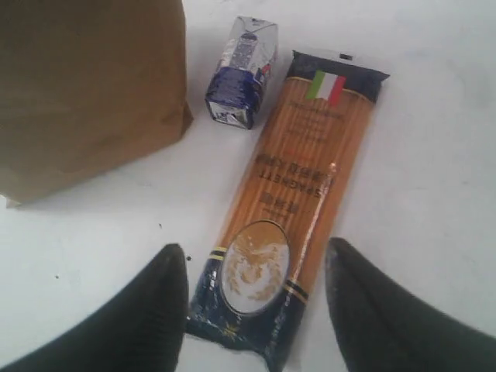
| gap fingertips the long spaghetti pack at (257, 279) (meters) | 0.18 |
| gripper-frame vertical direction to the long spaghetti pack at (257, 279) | down |
